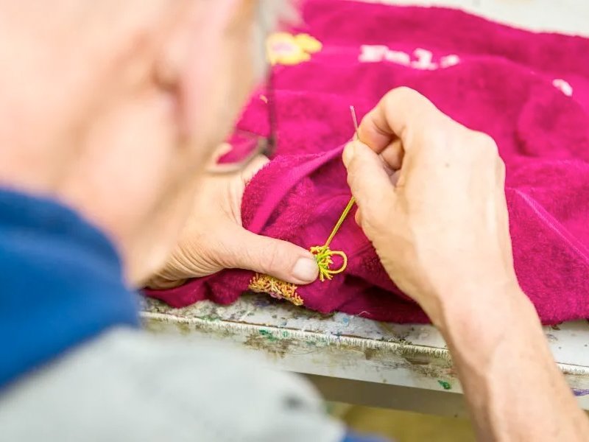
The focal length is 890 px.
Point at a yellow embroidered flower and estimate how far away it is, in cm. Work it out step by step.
Position in the image: (291, 48)
Edge pixels: (267, 49), (322, 46)
Size in the image = √((322 - 267)² + (49 - 46)²) = 55 px
Real size ≈ 5.0 cm
Distance = focal length × real size / size in the image = 890 × 5.0 / 55 = 80.9 cm
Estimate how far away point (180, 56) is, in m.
0.405
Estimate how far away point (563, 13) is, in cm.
89.8
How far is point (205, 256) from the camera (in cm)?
59.0
